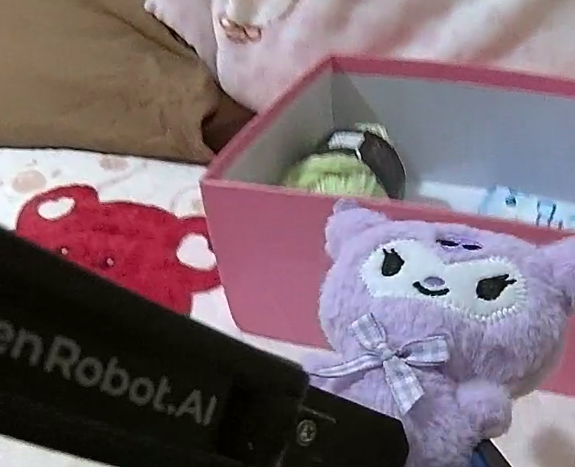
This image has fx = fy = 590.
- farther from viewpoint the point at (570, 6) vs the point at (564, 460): the point at (570, 6)
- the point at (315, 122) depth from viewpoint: 45.6 centimetres
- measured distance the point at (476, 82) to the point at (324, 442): 38.5 centimetres
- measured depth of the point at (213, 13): 52.1 centimetres
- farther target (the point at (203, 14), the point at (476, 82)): the point at (203, 14)
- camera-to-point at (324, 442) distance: 9.2 centimetres
